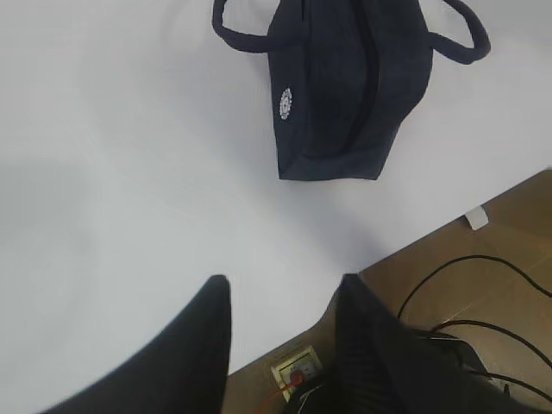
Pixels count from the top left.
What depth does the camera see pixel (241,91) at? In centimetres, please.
56.5cm
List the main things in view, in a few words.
dark bag, white table, gripper fingers, black cables, brown floor
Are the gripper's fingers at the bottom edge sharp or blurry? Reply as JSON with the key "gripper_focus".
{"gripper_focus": "blurry"}
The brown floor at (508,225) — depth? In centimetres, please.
137.2cm
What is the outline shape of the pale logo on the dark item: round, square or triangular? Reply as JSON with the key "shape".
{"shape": "round"}
